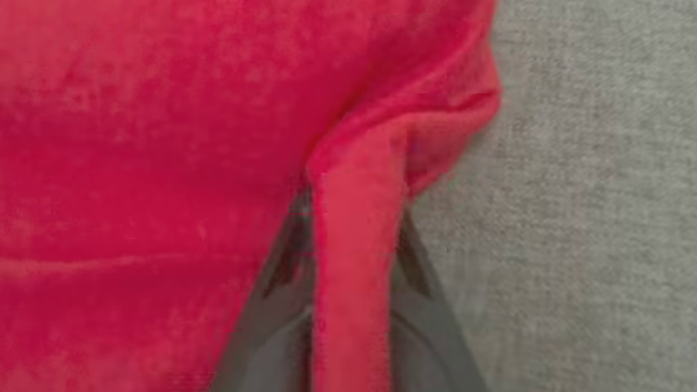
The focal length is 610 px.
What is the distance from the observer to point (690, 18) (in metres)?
0.117

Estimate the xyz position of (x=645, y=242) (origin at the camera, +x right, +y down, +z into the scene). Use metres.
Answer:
(0.047, 0.007, 0.096)

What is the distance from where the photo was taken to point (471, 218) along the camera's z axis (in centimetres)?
10.2

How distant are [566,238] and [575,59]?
1.52 inches

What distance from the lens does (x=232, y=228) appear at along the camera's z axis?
9.7cm

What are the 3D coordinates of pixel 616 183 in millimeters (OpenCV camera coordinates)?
(45, -2, 101)

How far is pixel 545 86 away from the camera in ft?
0.373

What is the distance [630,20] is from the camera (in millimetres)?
119

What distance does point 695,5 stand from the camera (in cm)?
11.8

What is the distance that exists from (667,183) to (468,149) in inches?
1.32

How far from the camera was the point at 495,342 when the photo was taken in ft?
0.301

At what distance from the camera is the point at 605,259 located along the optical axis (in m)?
0.095

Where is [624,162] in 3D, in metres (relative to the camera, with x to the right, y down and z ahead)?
(0.047, -0.006, 0.103)

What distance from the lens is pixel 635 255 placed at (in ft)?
0.311
